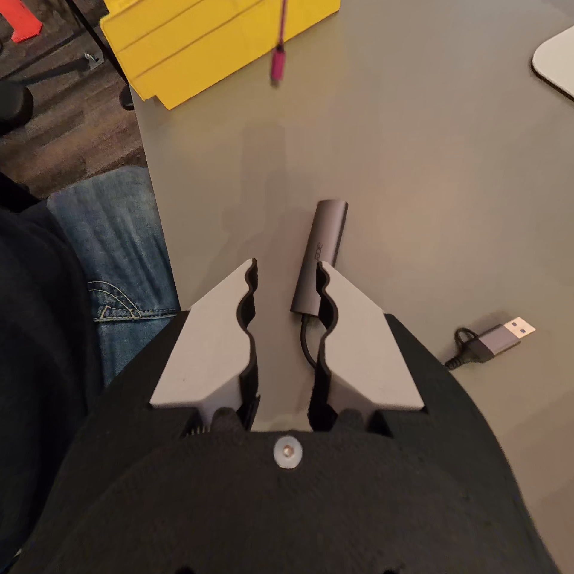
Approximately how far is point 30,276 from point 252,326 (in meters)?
0.196

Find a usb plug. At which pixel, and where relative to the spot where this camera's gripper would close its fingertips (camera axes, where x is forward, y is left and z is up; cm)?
(503, 337), offset (1.4, -14.9, -5.0)

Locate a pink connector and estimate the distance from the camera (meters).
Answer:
(277, 63), 0.287 meters

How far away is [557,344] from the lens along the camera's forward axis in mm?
167

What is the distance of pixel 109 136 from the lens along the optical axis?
4.991 ft

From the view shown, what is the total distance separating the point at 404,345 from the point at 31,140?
2.692 m

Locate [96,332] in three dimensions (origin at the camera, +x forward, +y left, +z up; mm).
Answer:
(248, 197, -47)

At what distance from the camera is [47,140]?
166.7 cm

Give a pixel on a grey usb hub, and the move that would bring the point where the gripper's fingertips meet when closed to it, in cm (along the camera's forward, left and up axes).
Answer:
(323, 245), offset (5.8, -3.1, 2.1)

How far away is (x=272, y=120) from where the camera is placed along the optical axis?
0.953 feet

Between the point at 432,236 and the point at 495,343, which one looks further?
the point at 432,236

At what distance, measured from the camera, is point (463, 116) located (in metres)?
0.234

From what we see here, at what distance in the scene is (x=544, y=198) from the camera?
19.6cm

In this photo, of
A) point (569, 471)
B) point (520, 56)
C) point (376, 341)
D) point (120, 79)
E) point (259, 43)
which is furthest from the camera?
point (120, 79)

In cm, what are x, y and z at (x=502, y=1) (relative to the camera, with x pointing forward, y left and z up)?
(26.2, -23.4, 31.1)

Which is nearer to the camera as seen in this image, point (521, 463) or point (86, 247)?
point (521, 463)

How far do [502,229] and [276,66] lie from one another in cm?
30.2

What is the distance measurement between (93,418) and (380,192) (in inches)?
9.93

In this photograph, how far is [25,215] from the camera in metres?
0.317

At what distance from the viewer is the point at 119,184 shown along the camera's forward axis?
31.6cm
